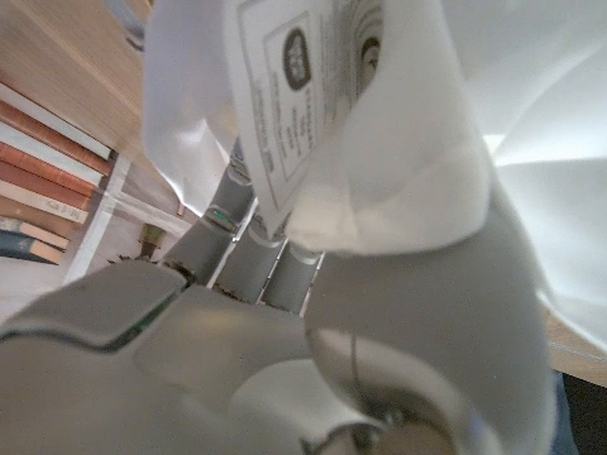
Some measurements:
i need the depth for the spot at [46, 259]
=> I'd estimate 352 millimetres.
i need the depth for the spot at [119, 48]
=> I'd estimate 174 millimetres.
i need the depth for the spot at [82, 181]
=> I'd estimate 370 millimetres.
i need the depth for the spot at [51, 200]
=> I'd estimate 348 millimetres.
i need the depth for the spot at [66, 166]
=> I'd estimate 354 millimetres.
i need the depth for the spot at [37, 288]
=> I'd estimate 349 millimetres.
